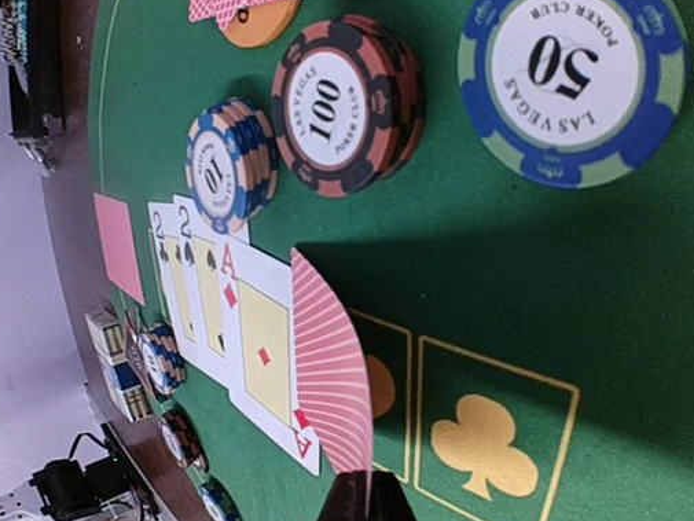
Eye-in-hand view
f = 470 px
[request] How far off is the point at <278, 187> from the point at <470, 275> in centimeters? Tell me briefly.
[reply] Roughly 6.9 centimeters.
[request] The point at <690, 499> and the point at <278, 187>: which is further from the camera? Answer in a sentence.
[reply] The more distant is the point at <278, 187>.
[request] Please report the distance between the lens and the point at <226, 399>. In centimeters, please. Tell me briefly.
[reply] Approximately 22.1 centimeters.
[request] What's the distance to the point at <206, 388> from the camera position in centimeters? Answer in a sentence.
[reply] It's about 23.6 centimeters away.
